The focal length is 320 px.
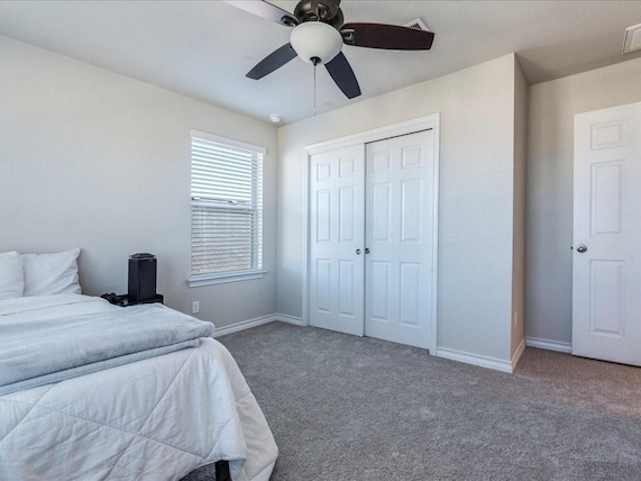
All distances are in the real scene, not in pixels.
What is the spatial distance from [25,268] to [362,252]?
9.01 feet

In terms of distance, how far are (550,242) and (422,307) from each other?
1381 millimetres

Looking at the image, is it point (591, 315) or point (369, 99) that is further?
point (369, 99)

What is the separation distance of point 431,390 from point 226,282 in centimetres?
245

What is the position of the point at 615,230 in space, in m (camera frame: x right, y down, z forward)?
(2.52, -0.08, 2.62)

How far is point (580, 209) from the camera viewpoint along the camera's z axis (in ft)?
9.05

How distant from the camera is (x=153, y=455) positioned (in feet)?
3.72

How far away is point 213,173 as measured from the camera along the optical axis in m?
3.64

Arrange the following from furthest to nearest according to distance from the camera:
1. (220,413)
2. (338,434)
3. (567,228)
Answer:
(567,228) → (338,434) → (220,413)

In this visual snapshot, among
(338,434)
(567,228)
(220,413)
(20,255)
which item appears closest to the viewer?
(220,413)

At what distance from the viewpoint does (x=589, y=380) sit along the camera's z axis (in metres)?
2.31

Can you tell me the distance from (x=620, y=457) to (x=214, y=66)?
3658 mm

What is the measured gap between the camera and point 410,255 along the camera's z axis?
3.16 metres

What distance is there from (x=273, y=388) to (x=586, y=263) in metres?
2.85

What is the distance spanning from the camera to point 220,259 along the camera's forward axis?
3.73 m

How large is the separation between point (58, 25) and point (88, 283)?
1.89 meters

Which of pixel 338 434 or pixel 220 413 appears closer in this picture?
pixel 220 413

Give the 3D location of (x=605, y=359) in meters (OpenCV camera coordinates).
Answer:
(2.45, 1.02, 2.64)

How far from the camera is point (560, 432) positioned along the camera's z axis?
171 cm

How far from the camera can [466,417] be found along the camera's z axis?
188 centimetres

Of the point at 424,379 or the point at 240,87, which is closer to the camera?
the point at 424,379

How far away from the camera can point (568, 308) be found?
2905 mm

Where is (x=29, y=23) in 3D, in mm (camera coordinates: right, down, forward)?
(-1945, -1458, 2258)
